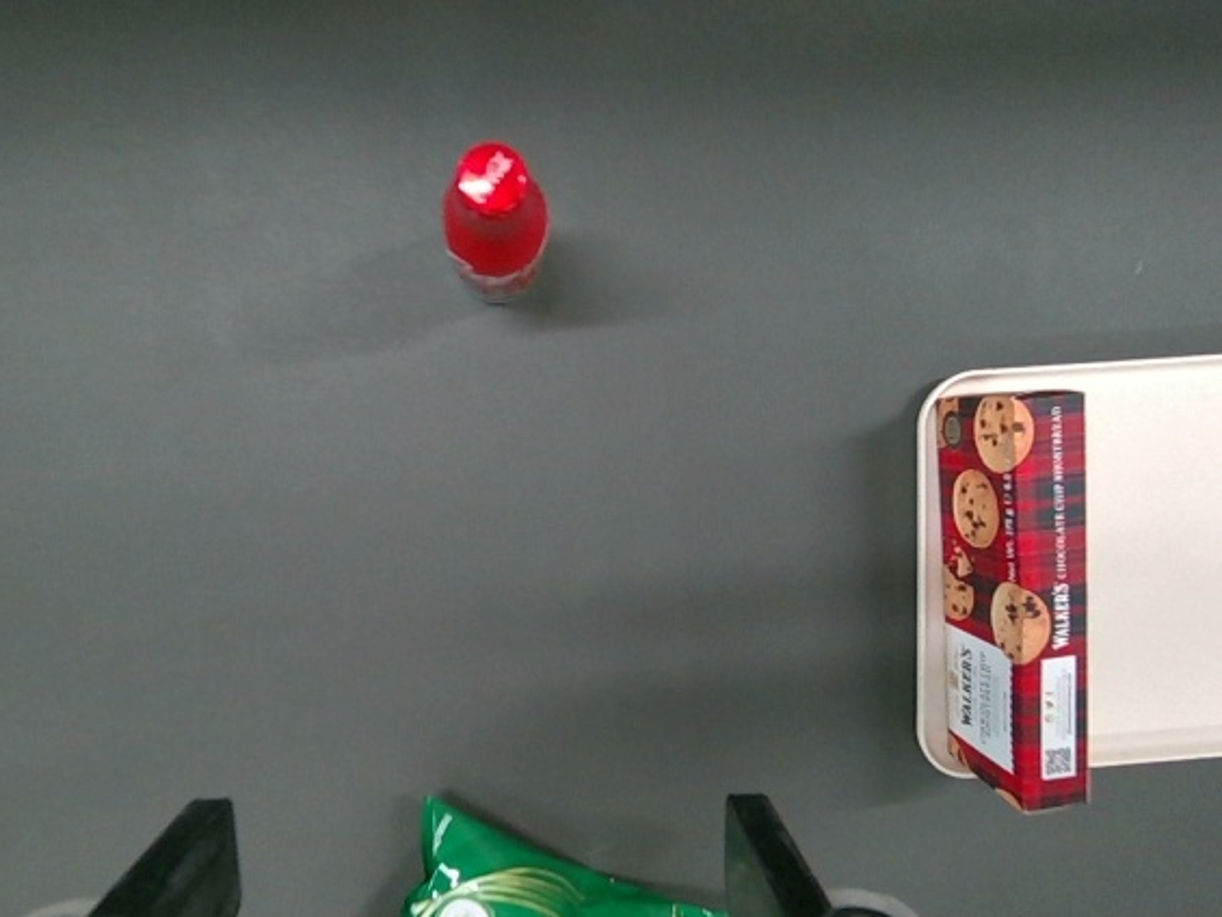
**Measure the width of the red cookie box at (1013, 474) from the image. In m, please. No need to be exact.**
about 0.08m

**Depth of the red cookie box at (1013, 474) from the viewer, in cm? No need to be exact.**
about 44cm

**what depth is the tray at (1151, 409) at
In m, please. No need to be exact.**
about 0.53m

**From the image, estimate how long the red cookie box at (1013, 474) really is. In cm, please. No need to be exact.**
about 23cm

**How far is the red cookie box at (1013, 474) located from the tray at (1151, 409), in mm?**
about 168mm

